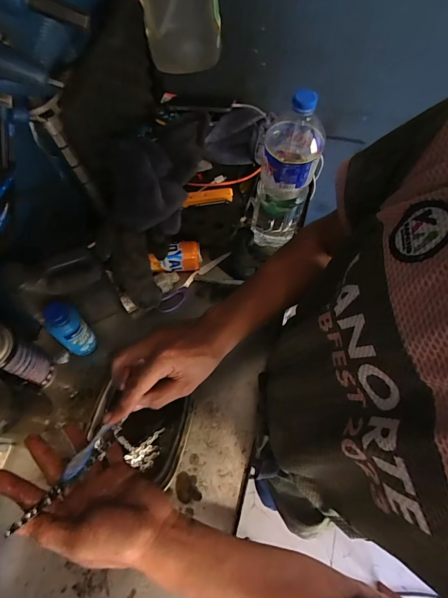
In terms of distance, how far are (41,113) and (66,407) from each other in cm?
44.4

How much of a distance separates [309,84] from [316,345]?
742mm

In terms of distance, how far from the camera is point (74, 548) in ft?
0.921

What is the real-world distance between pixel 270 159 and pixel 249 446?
1.479ft

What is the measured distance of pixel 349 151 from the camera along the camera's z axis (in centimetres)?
80.8

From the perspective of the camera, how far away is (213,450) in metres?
0.535

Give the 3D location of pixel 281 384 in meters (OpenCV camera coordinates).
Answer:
(0.074, 0.111, 0.429)

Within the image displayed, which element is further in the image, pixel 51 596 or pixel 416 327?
pixel 51 596

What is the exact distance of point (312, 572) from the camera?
0.339m

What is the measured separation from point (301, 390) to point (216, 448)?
23.0 cm

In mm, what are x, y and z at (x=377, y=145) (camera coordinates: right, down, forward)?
(155, -155, 329)

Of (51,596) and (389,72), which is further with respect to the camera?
(389,72)

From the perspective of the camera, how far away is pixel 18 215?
1.584 feet

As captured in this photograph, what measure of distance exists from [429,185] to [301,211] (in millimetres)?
405

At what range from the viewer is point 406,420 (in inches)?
9.33

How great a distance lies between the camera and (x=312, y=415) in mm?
359

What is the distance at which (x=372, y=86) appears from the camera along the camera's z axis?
713 mm

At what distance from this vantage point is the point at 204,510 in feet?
1.652

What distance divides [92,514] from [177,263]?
412mm

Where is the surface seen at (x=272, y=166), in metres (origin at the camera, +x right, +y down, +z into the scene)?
(0.072, -0.198, 0.482)

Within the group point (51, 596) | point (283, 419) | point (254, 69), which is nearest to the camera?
point (283, 419)

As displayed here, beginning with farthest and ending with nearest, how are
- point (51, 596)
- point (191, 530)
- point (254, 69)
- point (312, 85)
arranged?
point (312, 85)
point (254, 69)
point (51, 596)
point (191, 530)

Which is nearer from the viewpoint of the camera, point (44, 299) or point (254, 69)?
point (44, 299)
